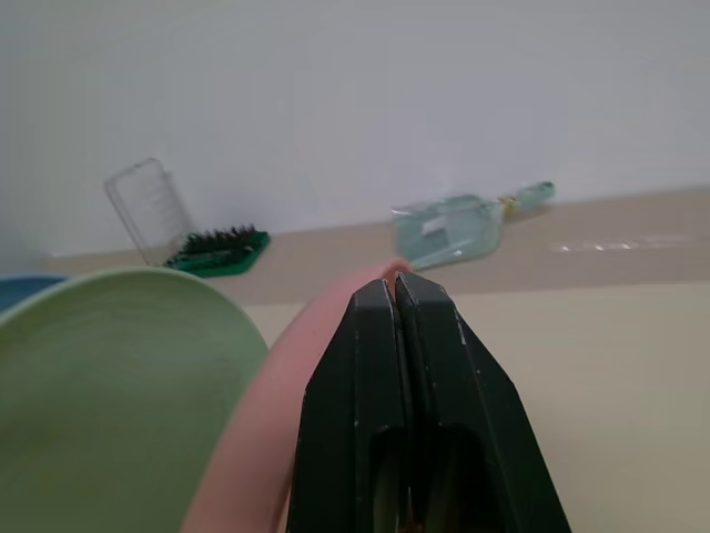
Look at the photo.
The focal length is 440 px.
Prompt: Roughly how much farther back than point 243,335 is point 21,251, in cm? No need to be exact. Answer in a sentence.
Response: The depth of point 21,251 exceeds that of point 243,335 by 64 cm.

Prompt: Roughly how much farther back than point 371,370 is point 139,273, in cm? No need to be exact. Answer in a sentence.
Response: The depth of point 139,273 exceeds that of point 371,370 by 12 cm.

Prompt: Roughly how much farther back than point 241,335 is point 483,245, in cm? No need to be exact. Answer in a sentence.
Response: The depth of point 483,245 exceeds that of point 241,335 by 28 cm.

Prompt: What's the depth to point 151,307, in cm? No need to be exact. Tell me briefly.
Response: The depth at point 151,307 is 19 cm.

Prompt: Can you measure point 371,370 to point 21,251, in cm? No need to be exact. Tell me briefly.
Response: The Euclidean distance from point 371,370 to point 21,251 measures 104 cm.

